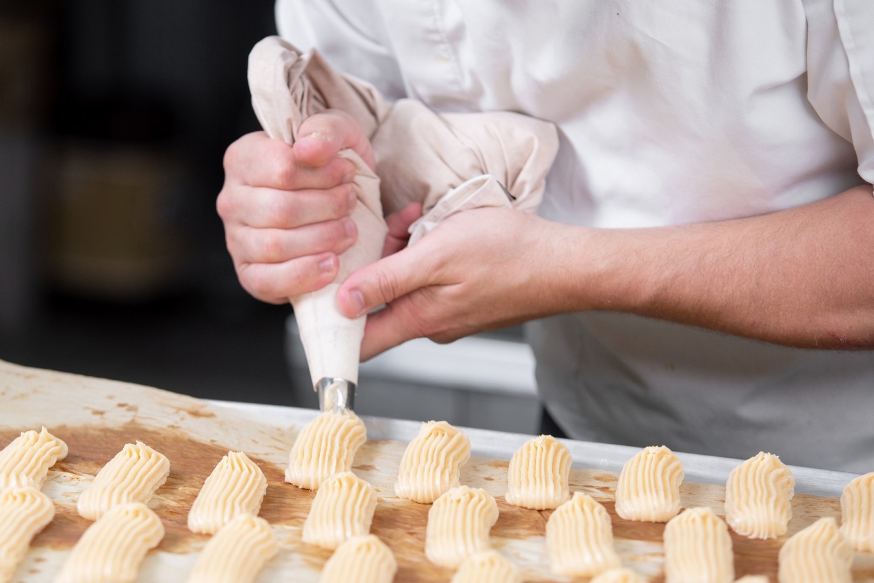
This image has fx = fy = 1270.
distance from the piped dough on parchment seen at [124, 480] to the point at [751, 494] is roughly 31.8 centimeters
Compared with the piped dough on parchment seen at [124, 480], the point at [571, 360] is farther from the lens by 20.9 centimeters.
From where the picture was taken, the point at [581, 126] is about 75.7 centimeters away.
The distance from the camera to the point at [735, 55] is 68.1 centimeters.
